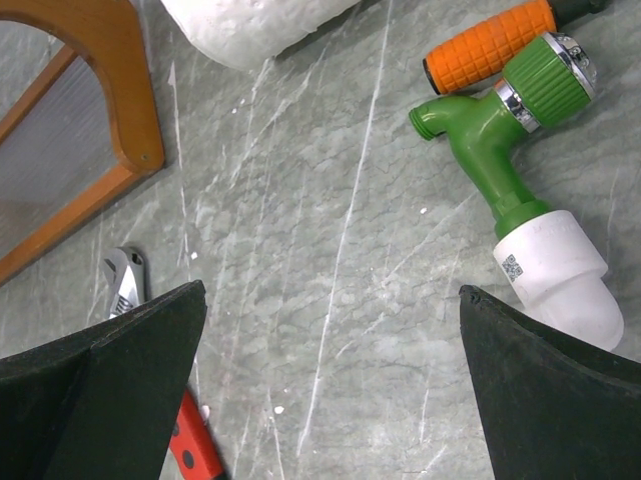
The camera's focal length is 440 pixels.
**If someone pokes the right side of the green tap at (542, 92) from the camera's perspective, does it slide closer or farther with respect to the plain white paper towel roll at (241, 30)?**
closer

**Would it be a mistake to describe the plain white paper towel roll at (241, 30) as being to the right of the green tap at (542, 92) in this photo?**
yes

